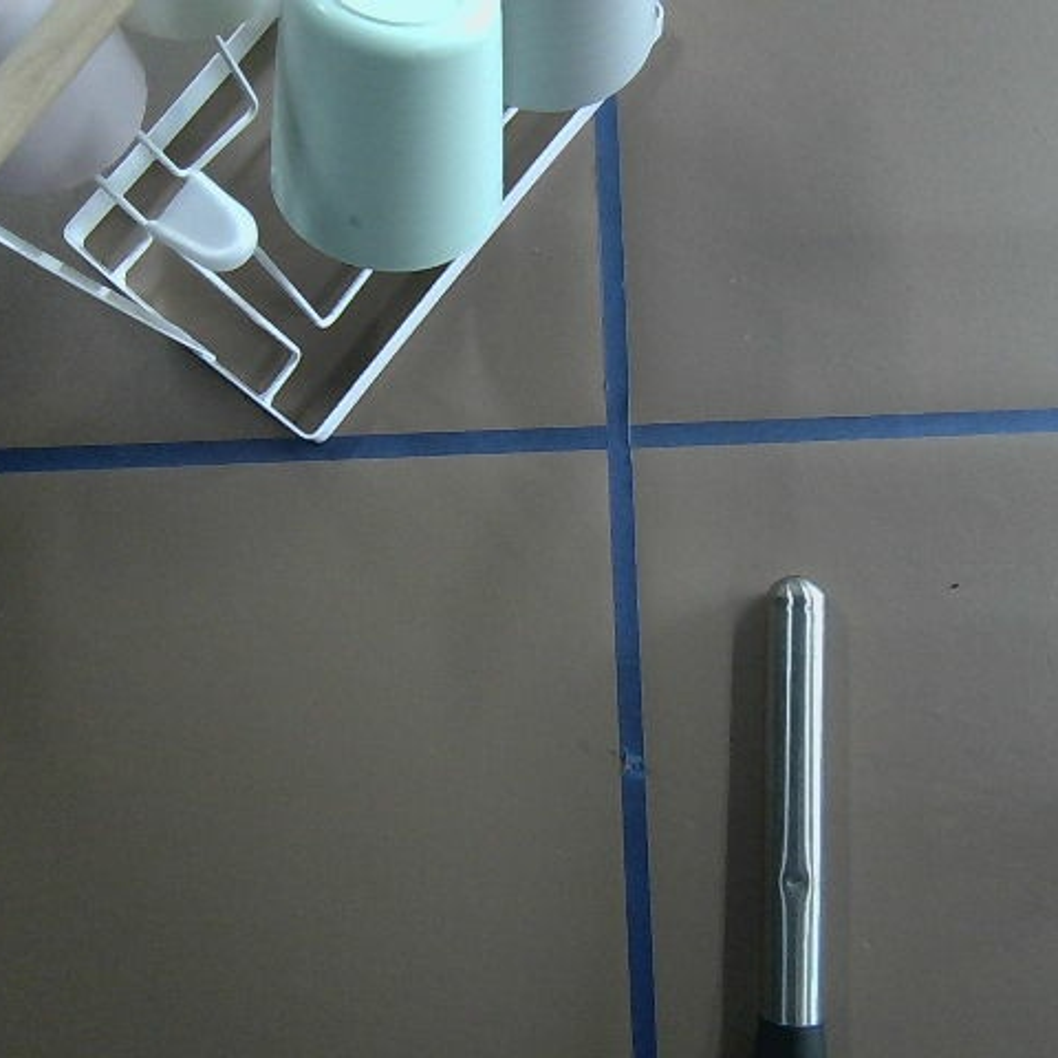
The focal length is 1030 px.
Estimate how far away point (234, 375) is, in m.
0.42
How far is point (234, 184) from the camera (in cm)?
41.6
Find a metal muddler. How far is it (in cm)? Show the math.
Location: (790, 1019)
Edge pixels: (765, 817), (821, 817)
Size in pixels = 821 - 765 = 56 px
Physical size ≈ 2.1 cm
Distance = focal length × physical size / size in pixels = 1030 × 2.1 / 56 = 38.6 cm
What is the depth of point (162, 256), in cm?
41.7
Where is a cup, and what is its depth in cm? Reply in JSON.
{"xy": [389, 104], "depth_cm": 27.8}
